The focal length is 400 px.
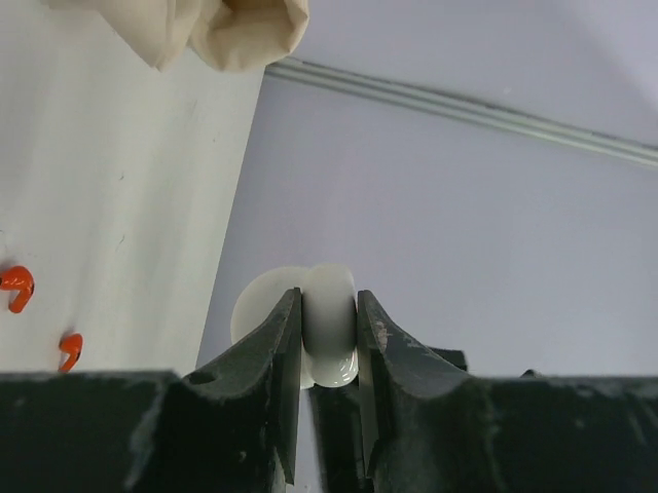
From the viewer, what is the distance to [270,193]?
2.583ft

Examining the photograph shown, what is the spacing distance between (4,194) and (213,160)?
0.351 m

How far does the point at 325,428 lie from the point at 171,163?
0.311 metres

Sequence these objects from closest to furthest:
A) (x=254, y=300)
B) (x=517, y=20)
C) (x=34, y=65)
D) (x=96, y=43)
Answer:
(x=254, y=300) → (x=34, y=65) → (x=96, y=43) → (x=517, y=20)

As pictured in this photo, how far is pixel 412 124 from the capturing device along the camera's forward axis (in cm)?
80.3

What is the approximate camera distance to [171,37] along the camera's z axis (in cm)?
19.8

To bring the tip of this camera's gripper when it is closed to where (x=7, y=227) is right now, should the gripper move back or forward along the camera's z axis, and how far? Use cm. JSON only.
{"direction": "forward", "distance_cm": 6.9}

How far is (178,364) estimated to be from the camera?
0.608 metres

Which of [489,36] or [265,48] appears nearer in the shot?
[265,48]

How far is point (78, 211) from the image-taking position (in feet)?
0.912

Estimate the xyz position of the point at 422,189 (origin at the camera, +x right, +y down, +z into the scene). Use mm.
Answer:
(172, -112, 799)

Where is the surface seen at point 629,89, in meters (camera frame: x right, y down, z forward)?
(0.472, -0.250, 0.636)

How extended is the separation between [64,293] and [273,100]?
609 millimetres

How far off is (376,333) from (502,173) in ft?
2.613

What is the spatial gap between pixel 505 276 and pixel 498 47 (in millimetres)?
424

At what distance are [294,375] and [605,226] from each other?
900 millimetres

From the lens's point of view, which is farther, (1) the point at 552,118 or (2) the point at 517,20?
(1) the point at 552,118

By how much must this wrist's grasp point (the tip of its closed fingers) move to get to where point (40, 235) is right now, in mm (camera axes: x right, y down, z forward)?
(-180, -25, 96)

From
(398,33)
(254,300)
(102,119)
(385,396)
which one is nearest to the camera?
(385,396)

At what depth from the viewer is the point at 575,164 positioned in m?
0.815

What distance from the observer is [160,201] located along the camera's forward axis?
0.413 metres

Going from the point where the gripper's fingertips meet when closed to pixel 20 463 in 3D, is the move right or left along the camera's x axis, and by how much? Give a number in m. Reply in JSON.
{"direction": "left", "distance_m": 0.021}

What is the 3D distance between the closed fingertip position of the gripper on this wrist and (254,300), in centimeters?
3.6

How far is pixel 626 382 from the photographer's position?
0.113 ft

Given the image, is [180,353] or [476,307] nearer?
[180,353]

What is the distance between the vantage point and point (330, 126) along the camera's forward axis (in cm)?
79.6

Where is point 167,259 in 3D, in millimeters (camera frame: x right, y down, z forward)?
(-196, 16, 466)
